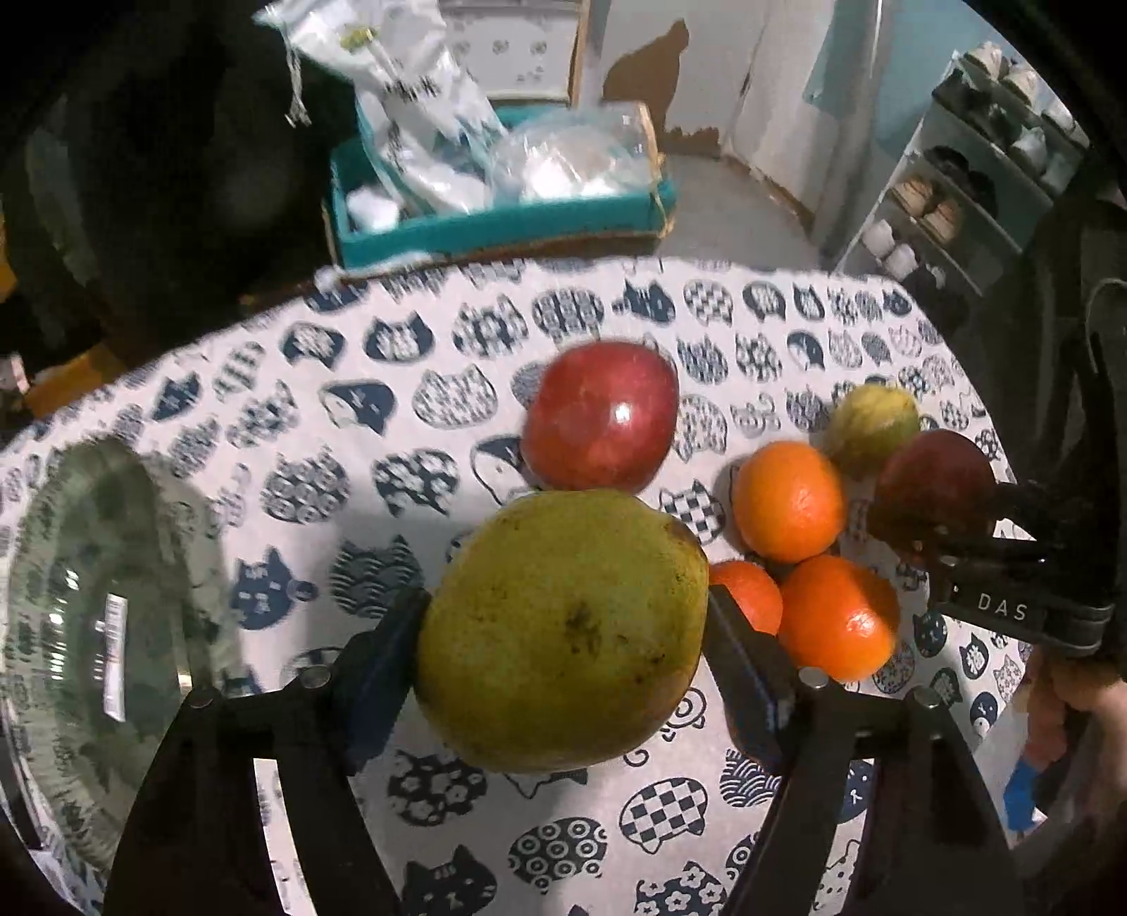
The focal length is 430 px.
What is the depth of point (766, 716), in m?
0.07
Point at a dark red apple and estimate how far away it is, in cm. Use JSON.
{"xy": [600, 424], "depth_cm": 15.5}
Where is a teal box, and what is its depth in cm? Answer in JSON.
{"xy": [502, 230], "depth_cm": 34.5}
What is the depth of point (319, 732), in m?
0.06
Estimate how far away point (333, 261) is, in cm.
33.1
